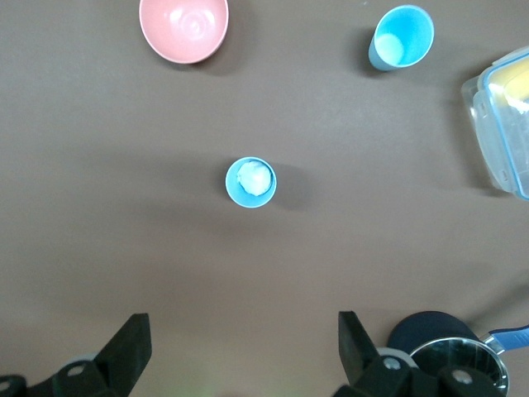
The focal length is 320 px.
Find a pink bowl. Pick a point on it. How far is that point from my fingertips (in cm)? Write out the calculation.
Where the fingertips would meet: at (245, 316), depth ≈ 16.4 cm
Pink bowl: at (184, 31), depth ≈ 52.2 cm
Ahead = object depth - fingertip depth = 52.2 - 16.4 = 35.8 cm
Right of the fingertips ≈ -12.4 cm
Down from the fingertips ≈ -33.7 cm
Distance = sqrt(ahead^2 + right^2 + down^2) = sqrt(35.8^2 + (-12.4)^2 + (-33.7)^2) = 50.7 cm
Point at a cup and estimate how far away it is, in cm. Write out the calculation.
Position in the image: (250, 177)
Edge pixels: (251, 157), (251, 208)
Span in the image = 208 - 157 = 51 px
Actual span ≈ 8.9 cm
Distance from the camera = focal length * actual span / span in the image = 320 * 8.9 / 51 = 55.8 cm
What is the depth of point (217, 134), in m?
0.560
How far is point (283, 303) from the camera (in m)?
0.611
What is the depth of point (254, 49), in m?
0.526
